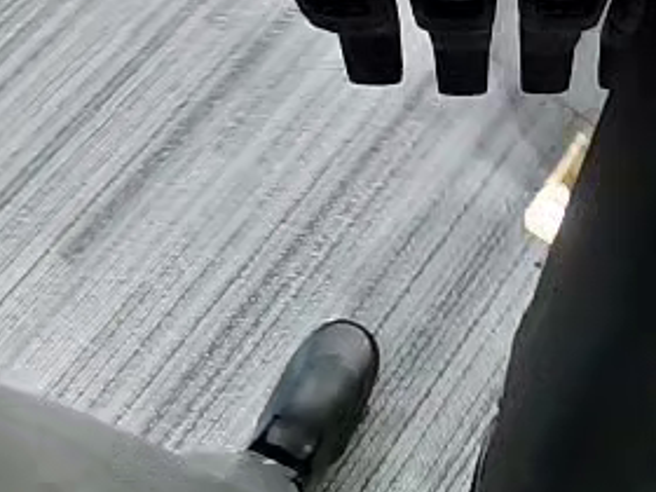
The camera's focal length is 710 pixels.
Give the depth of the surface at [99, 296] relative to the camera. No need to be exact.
I'd estimate 26 inches.
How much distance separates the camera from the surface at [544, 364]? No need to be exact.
Approximately 3 inches.
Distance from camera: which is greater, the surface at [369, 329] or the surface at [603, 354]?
The surface at [369, 329] is deeper.
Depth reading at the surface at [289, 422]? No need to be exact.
Roughly 23 inches from the viewpoint.
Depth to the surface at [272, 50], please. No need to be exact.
It's 27 inches away.
